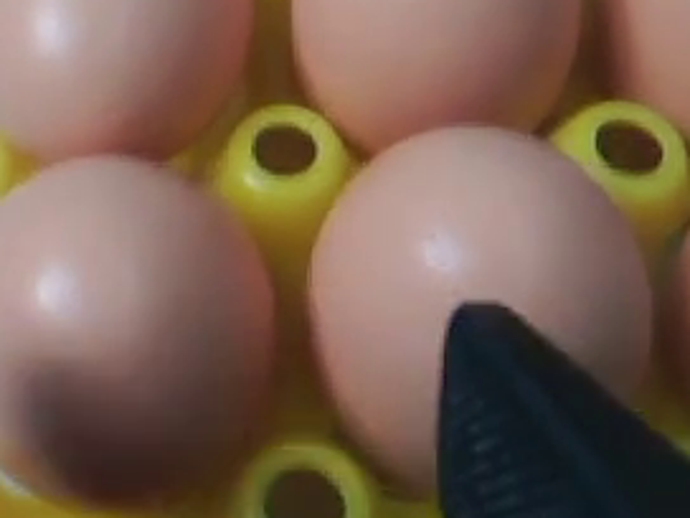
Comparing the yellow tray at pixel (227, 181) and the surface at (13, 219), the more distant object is the yellow tray at pixel (227, 181).
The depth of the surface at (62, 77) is 166 mm.
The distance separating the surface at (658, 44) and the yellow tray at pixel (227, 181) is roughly 66 mm.
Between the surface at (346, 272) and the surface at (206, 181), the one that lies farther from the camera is the surface at (206, 181).
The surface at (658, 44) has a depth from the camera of 188 mm.
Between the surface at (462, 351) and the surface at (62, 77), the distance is 77 mm.
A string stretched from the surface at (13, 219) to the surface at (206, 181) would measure 39 mm.
